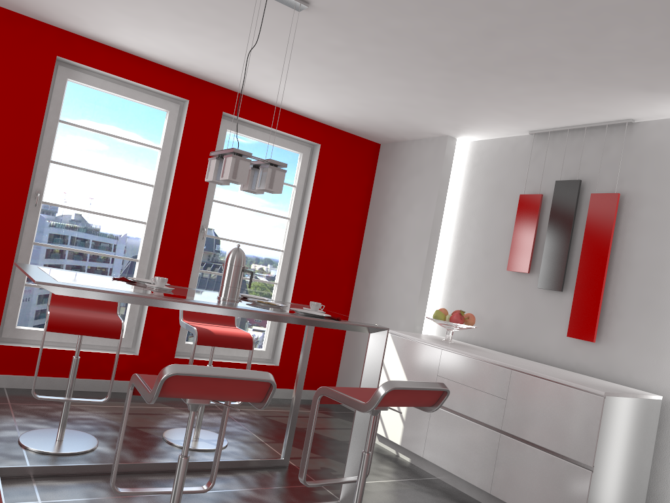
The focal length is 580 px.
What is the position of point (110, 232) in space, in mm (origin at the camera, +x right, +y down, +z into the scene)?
(-1771, -147, 4586)

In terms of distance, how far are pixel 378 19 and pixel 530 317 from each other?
7.97 feet

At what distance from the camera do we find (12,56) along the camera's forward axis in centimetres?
402

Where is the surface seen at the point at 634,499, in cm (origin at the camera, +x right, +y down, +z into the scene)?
(170, 141, 329)

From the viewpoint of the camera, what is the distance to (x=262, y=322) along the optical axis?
539cm

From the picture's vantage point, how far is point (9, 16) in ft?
13.1

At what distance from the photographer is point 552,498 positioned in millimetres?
3179

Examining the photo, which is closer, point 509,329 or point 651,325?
point 651,325

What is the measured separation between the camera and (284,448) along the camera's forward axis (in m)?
3.59

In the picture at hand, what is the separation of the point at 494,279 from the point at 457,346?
75 cm

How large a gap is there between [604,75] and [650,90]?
12.3 inches

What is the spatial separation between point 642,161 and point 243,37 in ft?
8.90

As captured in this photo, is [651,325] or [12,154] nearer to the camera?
[651,325]

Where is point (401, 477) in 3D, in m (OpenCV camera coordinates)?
(0.43, 1.48, 3.80)

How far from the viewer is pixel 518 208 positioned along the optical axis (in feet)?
14.7

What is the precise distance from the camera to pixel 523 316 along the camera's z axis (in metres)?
4.35

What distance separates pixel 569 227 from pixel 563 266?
0.28m

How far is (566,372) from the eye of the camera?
3761 millimetres

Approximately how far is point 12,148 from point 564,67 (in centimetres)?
365

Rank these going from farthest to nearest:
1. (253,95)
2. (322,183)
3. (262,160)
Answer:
(322,183) > (253,95) > (262,160)

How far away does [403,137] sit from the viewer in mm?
5438

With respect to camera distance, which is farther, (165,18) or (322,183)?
(322,183)

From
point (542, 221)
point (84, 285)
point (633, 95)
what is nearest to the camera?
point (84, 285)
